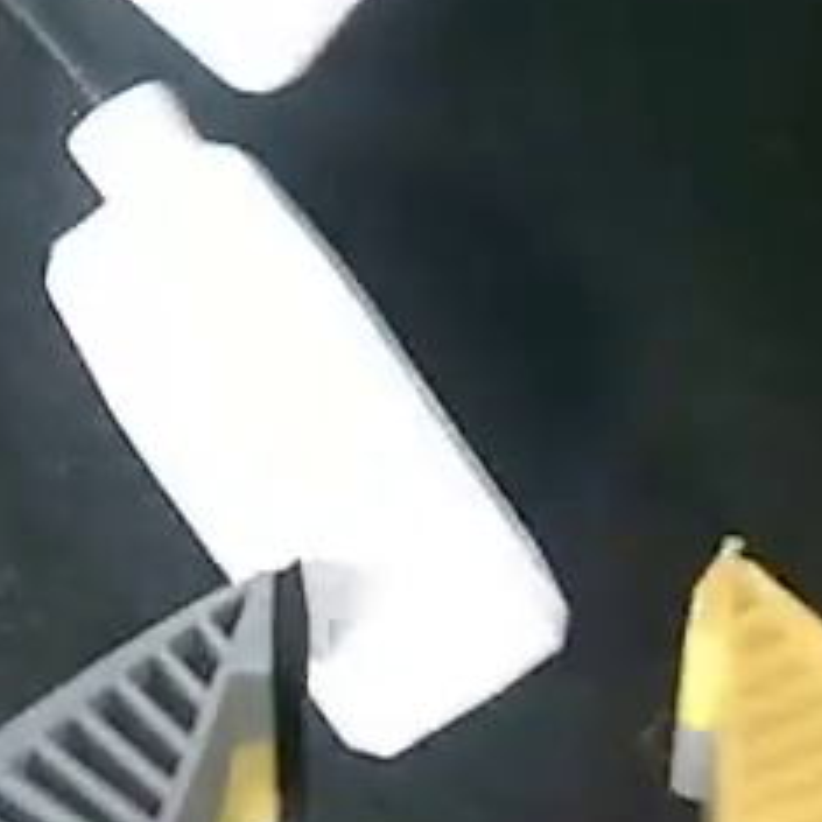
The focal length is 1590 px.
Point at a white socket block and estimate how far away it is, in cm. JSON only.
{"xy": [292, 435], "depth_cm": 12.2}
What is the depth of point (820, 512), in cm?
15.3
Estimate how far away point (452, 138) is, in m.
0.14
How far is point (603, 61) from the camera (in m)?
0.14
